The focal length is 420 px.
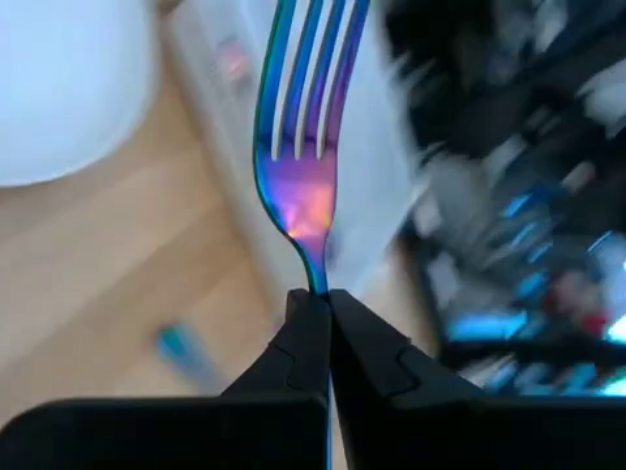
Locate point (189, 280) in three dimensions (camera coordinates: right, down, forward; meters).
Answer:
(-0.084, 0.030, 0.281)

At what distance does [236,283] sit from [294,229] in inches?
9.01

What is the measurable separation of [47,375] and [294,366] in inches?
7.40

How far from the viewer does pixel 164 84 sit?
0.910 feet

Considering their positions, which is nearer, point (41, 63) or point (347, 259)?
point (41, 63)

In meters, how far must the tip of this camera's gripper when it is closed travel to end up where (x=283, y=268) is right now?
0.235

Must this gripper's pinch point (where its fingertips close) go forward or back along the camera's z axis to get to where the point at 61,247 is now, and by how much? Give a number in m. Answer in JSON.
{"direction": "forward", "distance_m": 0.098}

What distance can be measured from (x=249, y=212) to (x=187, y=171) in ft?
0.206

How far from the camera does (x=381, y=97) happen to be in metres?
0.526

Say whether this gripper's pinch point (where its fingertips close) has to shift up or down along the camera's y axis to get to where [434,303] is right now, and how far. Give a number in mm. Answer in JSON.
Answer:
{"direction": "down", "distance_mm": 89}

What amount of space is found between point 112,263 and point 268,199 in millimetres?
169

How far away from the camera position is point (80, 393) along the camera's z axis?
0.209 meters

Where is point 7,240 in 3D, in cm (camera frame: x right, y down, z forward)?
(-14.3, 0.3, 18.7)

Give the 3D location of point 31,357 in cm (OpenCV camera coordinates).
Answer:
(-13.4, 5.8, 19.1)

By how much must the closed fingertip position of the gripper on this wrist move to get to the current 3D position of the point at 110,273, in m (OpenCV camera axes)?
(-0.117, 0.001, 0.121)

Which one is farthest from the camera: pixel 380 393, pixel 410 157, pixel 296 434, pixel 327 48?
pixel 410 157

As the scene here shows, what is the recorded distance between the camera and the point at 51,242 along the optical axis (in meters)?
0.204

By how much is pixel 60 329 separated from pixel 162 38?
0.648 ft

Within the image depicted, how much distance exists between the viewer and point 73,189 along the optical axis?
0.710 ft

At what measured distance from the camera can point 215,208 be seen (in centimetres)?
30.9

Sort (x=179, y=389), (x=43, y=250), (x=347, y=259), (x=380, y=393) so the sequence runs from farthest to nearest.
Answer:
1. (x=347, y=259)
2. (x=179, y=389)
3. (x=43, y=250)
4. (x=380, y=393)

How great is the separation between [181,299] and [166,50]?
169mm

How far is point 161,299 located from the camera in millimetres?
259

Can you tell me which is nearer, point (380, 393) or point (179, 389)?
point (380, 393)

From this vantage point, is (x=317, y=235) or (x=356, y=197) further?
(x=356, y=197)

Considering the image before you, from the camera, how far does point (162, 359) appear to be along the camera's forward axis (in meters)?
0.255

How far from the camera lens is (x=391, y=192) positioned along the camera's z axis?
0.548 meters
